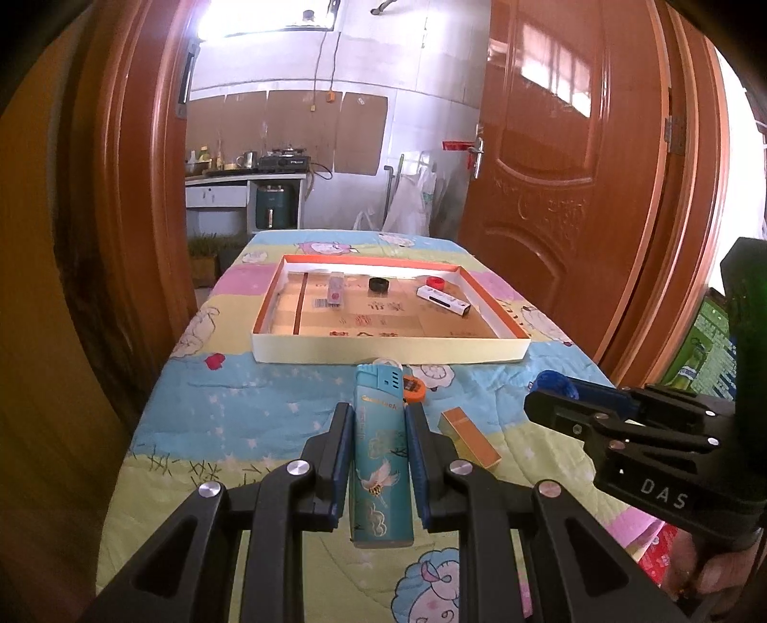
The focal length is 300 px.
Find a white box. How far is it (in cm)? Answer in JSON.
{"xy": [444, 302], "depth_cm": 40.6}
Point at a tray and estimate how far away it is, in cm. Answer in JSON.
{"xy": [384, 353], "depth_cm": 28.5}
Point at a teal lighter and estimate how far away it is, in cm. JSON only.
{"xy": [380, 460], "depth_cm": 10.7}
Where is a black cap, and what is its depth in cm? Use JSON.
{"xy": [377, 284], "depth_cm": 42.4}
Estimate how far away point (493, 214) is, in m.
0.97
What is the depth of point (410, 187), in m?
1.54
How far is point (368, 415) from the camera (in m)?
0.12
